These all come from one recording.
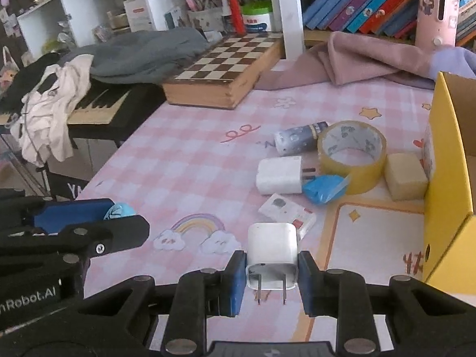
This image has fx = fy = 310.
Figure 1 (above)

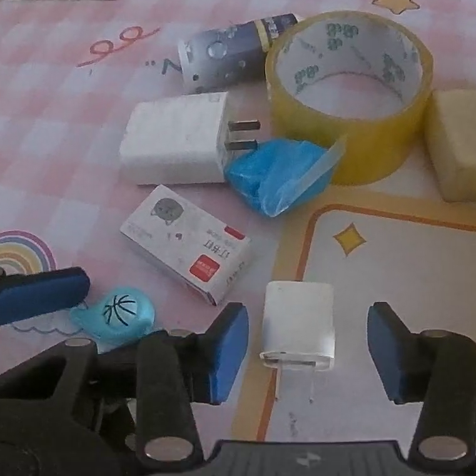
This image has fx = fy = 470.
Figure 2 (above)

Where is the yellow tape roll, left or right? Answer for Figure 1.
right
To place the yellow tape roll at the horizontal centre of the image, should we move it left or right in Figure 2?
left
